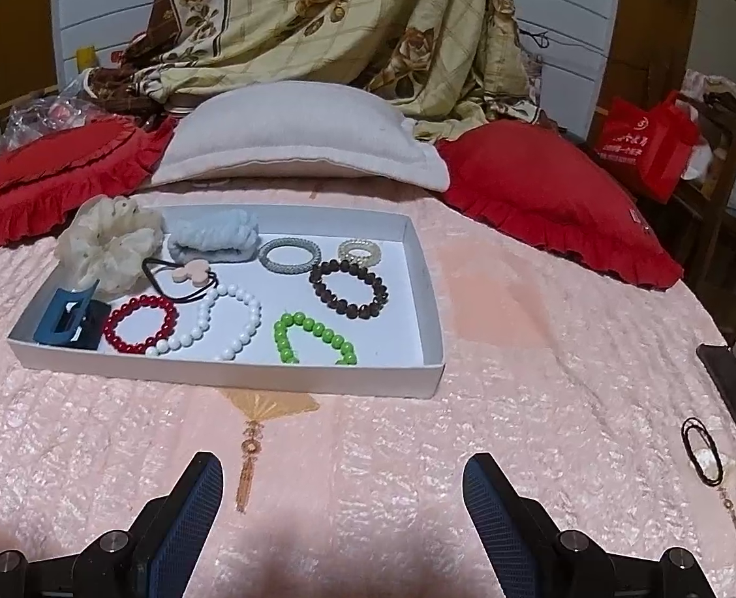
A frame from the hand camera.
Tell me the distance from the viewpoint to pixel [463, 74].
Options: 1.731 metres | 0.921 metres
0.921 metres
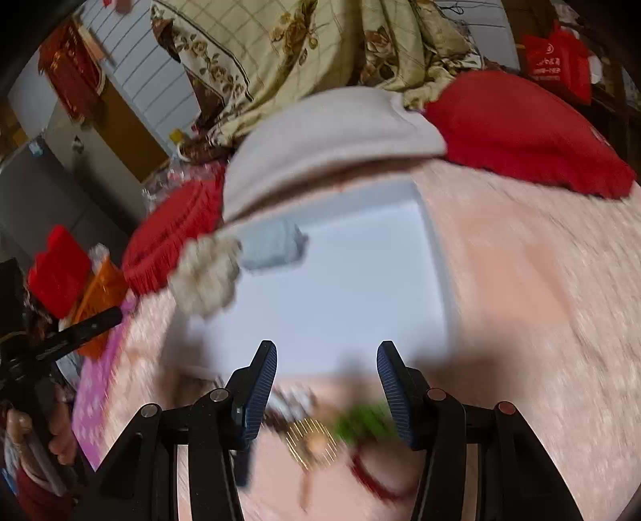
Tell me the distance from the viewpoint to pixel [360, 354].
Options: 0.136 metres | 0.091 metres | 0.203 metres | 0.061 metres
0.203 metres
